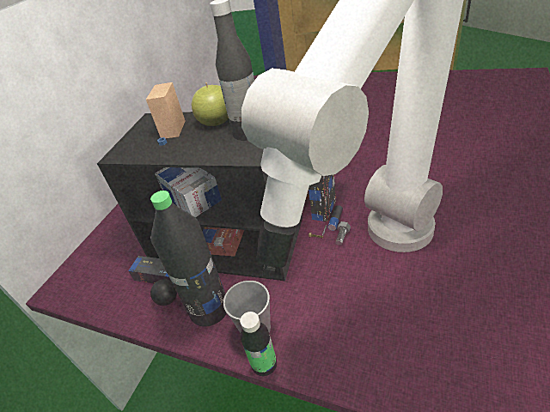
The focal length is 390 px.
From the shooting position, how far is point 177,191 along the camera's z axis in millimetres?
777

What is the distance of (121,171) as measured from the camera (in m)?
0.798

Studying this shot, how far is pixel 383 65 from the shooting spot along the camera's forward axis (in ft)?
7.880

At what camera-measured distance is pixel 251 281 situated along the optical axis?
0.727 metres

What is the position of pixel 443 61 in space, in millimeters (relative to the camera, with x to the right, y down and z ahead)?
(268, -232, 639)

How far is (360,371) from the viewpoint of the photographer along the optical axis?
0.672m

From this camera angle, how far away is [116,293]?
87.9cm

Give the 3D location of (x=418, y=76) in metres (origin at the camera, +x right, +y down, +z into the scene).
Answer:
(0.235, -0.213, 0.655)

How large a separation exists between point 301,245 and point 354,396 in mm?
355

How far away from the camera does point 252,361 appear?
0.659m

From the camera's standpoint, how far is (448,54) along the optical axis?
0.637m

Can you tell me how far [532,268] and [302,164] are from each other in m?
0.594

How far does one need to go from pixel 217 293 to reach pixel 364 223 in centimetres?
39.7

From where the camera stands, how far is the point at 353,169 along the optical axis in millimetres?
1103

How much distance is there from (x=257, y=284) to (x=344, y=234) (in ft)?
0.889

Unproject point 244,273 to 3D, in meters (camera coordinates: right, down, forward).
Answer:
(-0.069, 0.152, 0.863)

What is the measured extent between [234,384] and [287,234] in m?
0.984

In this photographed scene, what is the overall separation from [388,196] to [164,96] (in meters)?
0.485
